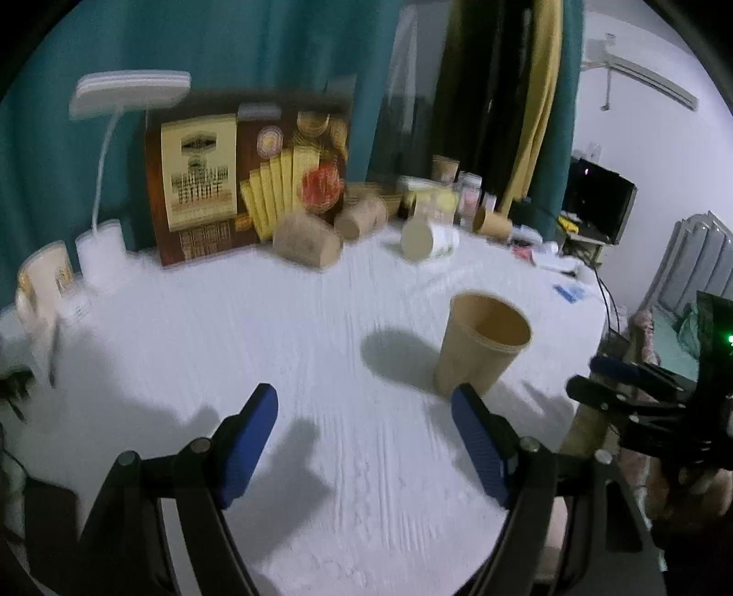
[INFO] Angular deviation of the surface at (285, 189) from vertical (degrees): 0°
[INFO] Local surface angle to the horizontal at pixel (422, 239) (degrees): 86°
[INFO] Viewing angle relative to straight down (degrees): 55°
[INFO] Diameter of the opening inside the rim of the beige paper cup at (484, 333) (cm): 6.6cm
